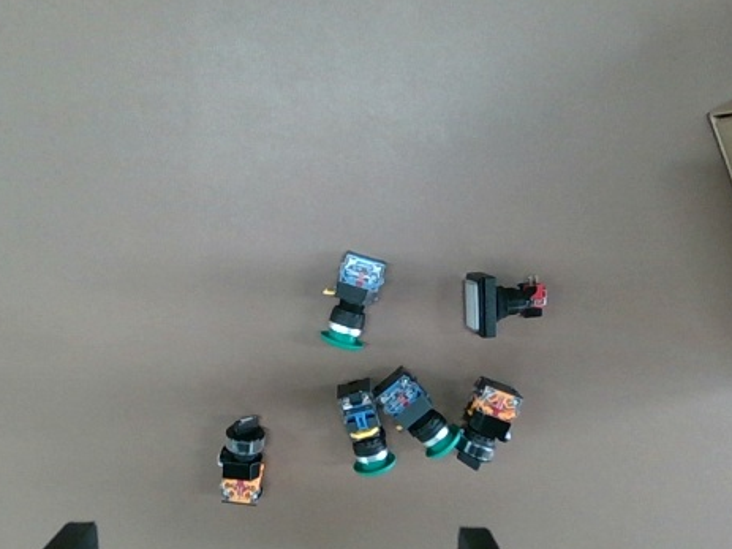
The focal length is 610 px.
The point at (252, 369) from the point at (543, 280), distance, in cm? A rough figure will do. 26 centimeters
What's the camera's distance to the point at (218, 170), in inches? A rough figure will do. 20 inches
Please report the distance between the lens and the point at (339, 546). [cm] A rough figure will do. 57 centimeters
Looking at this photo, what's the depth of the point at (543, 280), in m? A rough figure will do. 0.53 meters
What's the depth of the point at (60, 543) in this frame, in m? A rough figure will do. 0.13 meters
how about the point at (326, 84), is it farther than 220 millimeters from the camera yes
